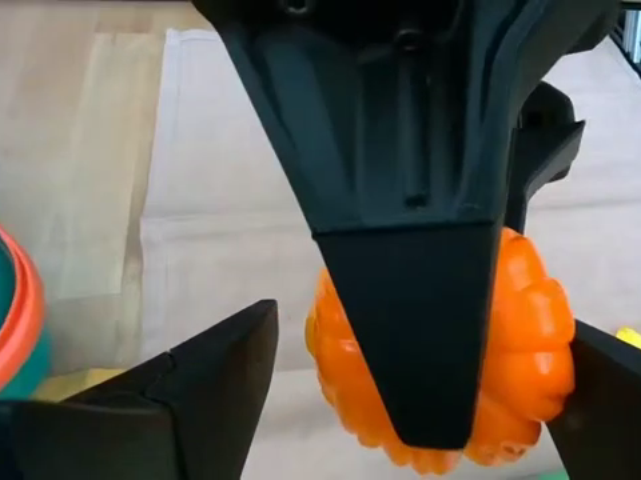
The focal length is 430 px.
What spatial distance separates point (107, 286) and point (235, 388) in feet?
0.719

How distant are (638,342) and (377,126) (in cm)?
27.8

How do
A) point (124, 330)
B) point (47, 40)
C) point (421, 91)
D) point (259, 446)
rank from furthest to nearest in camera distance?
point (47, 40), point (124, 330), point (259, 446), point (421, 91)

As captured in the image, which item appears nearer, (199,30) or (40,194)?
(40,194)

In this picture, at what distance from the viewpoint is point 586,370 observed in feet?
0.237

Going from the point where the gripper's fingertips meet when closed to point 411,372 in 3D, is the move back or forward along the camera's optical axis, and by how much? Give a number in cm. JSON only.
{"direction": "back", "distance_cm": 3.5}

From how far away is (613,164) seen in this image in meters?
0.342

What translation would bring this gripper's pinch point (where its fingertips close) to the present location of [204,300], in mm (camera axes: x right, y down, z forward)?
(-89, 16, 157)

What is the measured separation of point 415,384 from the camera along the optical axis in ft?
0.241

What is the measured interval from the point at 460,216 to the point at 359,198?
15mm

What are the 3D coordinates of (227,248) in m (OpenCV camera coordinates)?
(-0.059, 0.006, 0.285)

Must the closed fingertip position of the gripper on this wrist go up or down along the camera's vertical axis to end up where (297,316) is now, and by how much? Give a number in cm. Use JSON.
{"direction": "down", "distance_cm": 2.6}

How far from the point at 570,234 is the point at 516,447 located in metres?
0.270

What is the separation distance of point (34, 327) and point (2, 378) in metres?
0.019

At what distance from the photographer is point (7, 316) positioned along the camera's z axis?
0.169 m

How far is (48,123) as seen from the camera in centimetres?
33.9

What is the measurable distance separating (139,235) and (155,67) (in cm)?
16.9

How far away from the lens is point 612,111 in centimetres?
37.9

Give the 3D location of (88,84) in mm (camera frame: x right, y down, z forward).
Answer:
(-184, -124, 363)

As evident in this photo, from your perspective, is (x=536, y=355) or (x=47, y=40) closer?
(x=536, y=355)

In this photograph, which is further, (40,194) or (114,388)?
(40,194)

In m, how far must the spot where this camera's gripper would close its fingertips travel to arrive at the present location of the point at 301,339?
0.154

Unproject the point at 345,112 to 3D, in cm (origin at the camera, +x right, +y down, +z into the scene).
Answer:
(0.4, -1.8, 6.3)

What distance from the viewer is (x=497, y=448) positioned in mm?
79

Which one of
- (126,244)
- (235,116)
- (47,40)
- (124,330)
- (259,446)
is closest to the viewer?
(259,446)

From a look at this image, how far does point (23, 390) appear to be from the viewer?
22.2 cm

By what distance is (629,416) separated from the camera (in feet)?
0.202
